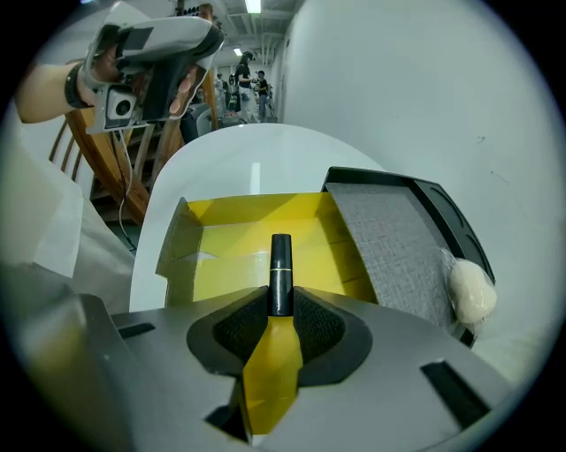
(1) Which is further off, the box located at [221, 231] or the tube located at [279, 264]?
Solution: The box.
